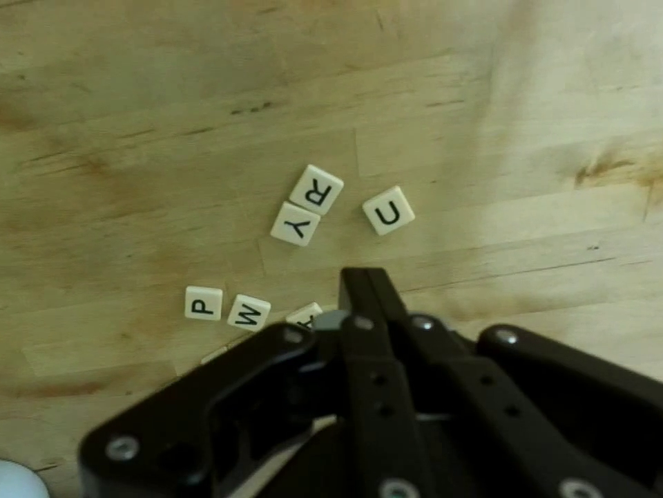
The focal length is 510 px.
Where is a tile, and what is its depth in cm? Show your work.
Pixel: (386, 208)
Endpoints: (369, 220), (406, 202)
Span in the image = sqrt((406 - 369)^2 + (220 - 202)^2) = 41 px
True span ≈ 1.9 cm
Distance from the camera = focal length * true span / span in the image = 510 * 1.9 / 41 = 23.6 cm
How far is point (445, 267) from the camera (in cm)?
25.4
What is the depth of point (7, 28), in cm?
19.7
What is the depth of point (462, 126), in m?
0.216
